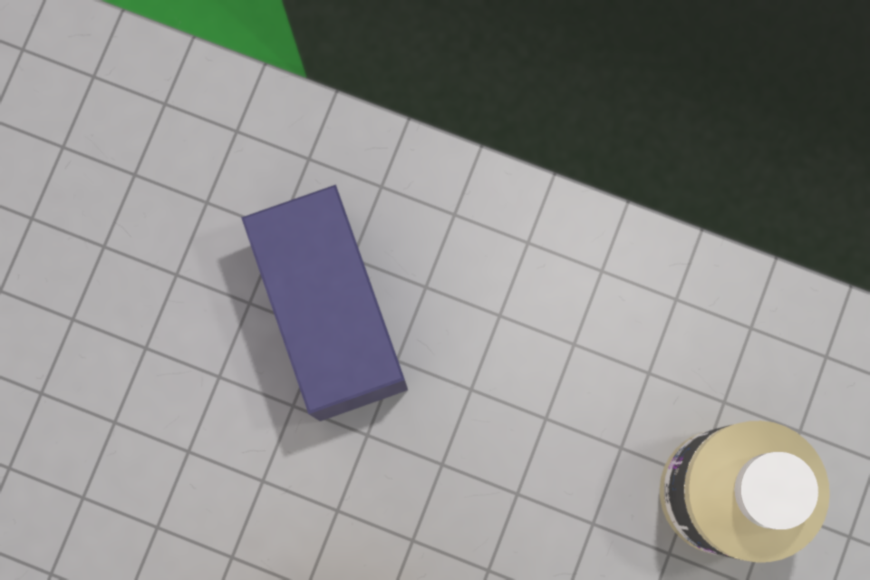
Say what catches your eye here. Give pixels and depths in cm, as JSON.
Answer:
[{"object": "block", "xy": [324, 304], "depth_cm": 63.9}]

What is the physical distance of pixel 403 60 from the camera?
4.729 ft

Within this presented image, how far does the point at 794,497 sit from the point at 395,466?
20.0 cm

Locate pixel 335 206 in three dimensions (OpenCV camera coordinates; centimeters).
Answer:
(-4.4, -3.7, 64.5)

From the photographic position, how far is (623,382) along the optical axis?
0.698 m

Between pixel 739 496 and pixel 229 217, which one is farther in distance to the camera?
pixel 229 217

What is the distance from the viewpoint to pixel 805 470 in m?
0.572

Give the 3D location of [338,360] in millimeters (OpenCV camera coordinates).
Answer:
(-42, 31, 635)

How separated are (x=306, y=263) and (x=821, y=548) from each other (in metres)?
0.276

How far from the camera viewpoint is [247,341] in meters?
0.702

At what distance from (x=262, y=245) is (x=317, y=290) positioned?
1.25 inches

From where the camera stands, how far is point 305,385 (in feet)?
2.080

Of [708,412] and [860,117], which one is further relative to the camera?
[860,117]

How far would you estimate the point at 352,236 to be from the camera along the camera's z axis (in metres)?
0.643

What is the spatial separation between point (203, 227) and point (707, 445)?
0.264 m

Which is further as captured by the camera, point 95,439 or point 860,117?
point 860,117

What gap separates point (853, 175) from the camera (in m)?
1.256

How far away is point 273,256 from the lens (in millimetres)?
642
